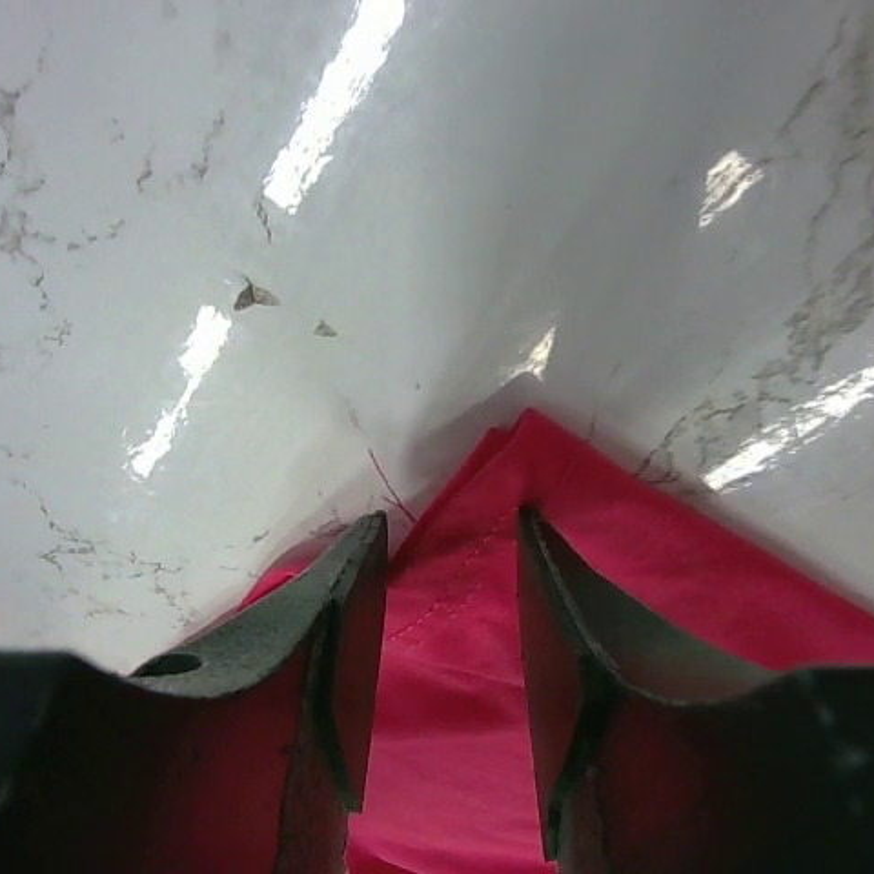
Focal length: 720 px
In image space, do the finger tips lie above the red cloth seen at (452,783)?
yes

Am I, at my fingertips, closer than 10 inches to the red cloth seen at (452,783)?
yes

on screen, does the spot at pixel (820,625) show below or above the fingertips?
below

